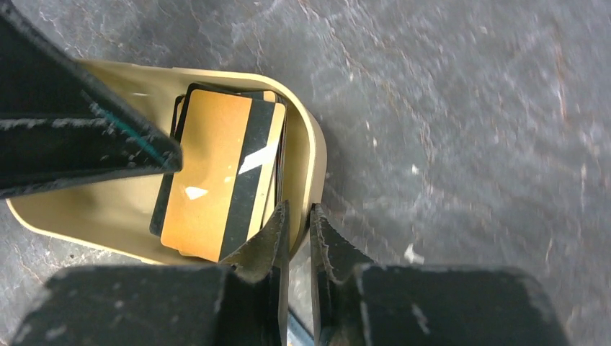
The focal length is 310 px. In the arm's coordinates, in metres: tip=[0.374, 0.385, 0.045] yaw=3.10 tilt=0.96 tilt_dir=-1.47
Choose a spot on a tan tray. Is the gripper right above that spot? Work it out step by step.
Tan tray: pixel (94, 215)
Spot straight below the gripper: (313, 205)
Error right in the image ≈ -0.142 m
Error up in the image ≈ -0.007 m
Image right, in the arm's axes = (cos(yaw), sin(yaw)) = (cos(3.10), sin(3.10)) = (-0.999, 0.042)
Image up, in the arm's axes = (-sin(yaw), cos(yaw)) = (-0.042, -0.999)
Move = error right × image right + error up × image up = -0.142 × (-0.999, 0.042) + (-0.007) × (-0.042, -0.999) = (0.142, 0.001) m
Target = tip + move = (0.374, 0.385) + (0.142, 0.001) = (0.516, 0.386) m
Distance to move = √(0.142² + 0.001²) = 0.142 m
Lined up (within 0.02 m)? 0.142 ≥ 0.02, so no
